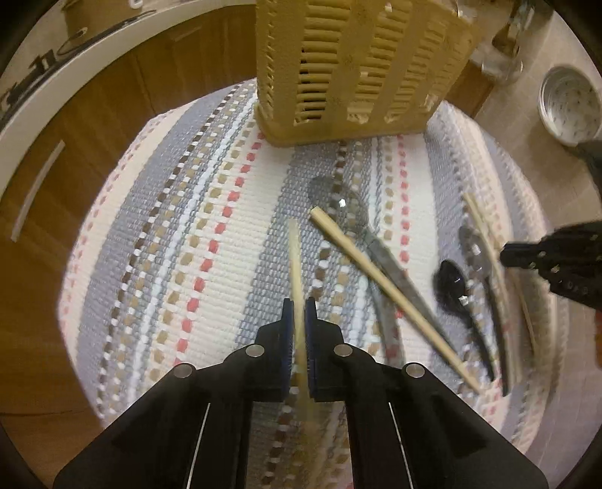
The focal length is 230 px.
the spot at pixel <455, 327> depth value (cm) = 13.9
range to the chopstick at pixel <295, 263> (cm) = 14.4
Distance (the chopstick at pixel <295, 263>, the striped mat at pixel <169, 226>) (cm) = 9.2
Euclidean distance the basket at pixel <354, 64> to the spot at pixel <121, 257> (cm) = 21.1
the basket at pixel <354, 64> or the spot at pixel <325, 112> farther away = spot at pixel <325, 112>
the spot at pixel <454, 290> to the spot at pixel <180, 270> dist (cm) = 18.6
